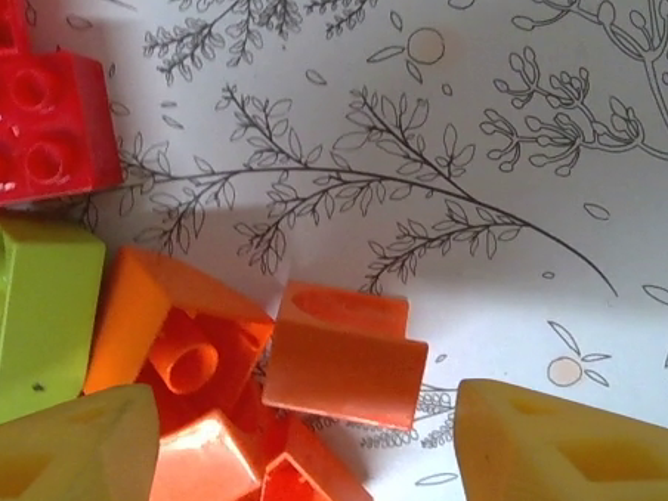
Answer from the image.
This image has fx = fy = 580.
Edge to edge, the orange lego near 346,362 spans 3.0 cm.
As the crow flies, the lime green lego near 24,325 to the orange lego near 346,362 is 6.7 cm.
